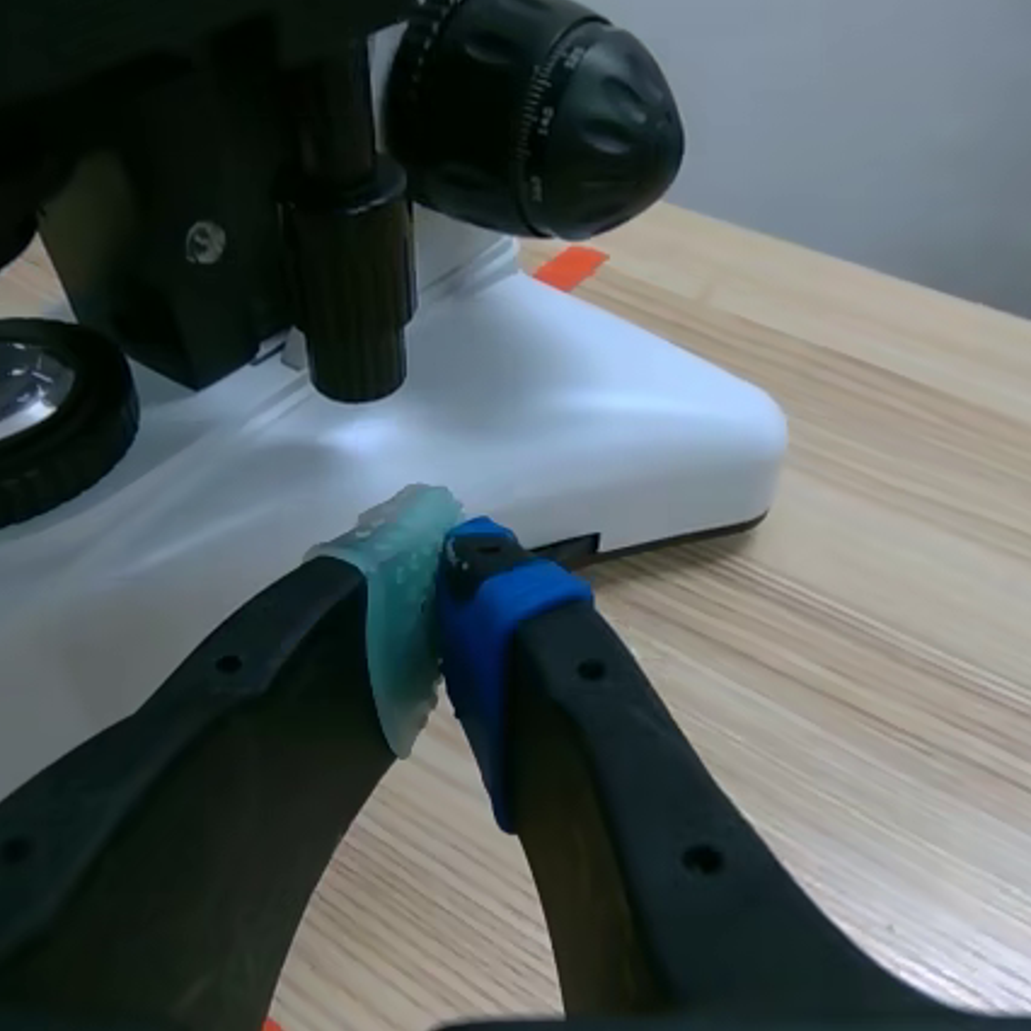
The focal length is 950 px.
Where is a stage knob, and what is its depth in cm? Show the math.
Position in the image: (531, 117)
Edge pixels: (392, 69), (679, 164)
Size in pixels = √((679 − 392)² + (164 − 69)²) = 302 px
True size ≈ 6.7 cm
Distance = focal length × true size / size in pixels = 950 × 6.7 / 302 = 21.1 cm
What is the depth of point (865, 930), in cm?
21.4
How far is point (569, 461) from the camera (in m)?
0.260
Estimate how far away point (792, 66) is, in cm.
112.8
